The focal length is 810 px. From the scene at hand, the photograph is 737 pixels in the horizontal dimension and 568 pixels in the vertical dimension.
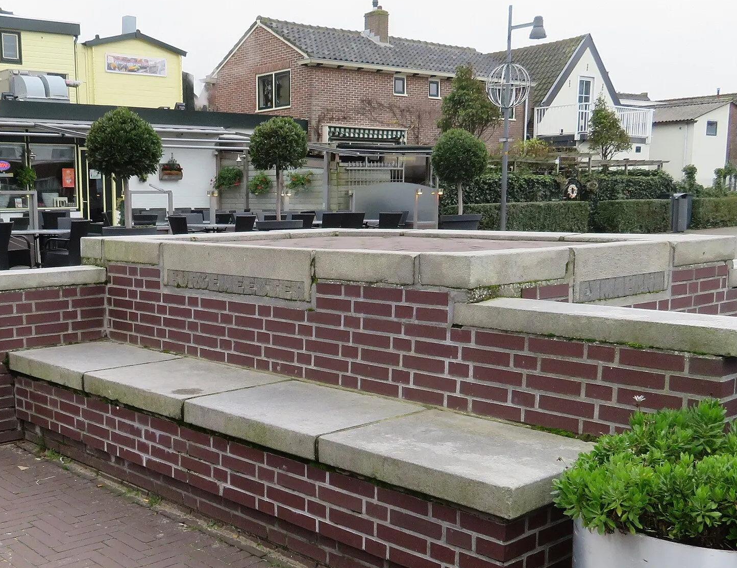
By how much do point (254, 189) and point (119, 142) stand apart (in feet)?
42.6

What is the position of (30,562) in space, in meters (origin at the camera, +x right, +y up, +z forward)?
(-1.52, -1.25, 3.65)

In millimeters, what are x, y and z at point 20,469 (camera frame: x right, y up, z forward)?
(-2082, -1110, 4852)

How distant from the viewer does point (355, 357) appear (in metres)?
4.16

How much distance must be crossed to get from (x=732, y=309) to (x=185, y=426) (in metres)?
3.68

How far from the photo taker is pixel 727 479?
2272 millimetres

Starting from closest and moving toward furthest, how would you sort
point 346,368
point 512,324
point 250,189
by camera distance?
point 512,324 < point 346,368 < point 250,189

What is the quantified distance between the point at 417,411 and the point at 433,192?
65.5 feet

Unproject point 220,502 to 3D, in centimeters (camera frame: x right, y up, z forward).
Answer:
(-73, -108, 399)

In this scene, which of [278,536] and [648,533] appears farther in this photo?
[278,536]

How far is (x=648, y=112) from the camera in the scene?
124ft

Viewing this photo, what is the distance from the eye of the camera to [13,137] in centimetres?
2187

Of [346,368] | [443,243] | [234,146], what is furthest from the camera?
[234,146]

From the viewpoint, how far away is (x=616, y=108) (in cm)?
3682

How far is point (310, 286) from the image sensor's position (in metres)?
4.32

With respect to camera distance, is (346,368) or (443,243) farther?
(443,243)

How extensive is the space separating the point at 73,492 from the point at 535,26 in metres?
19.5

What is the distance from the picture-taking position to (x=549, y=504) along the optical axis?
2856 mm

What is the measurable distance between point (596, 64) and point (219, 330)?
35978 millimetres

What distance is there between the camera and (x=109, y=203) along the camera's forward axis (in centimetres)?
2031

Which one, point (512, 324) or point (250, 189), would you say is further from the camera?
point (250, 189)

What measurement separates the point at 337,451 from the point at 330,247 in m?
2.67

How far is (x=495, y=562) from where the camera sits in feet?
9.14
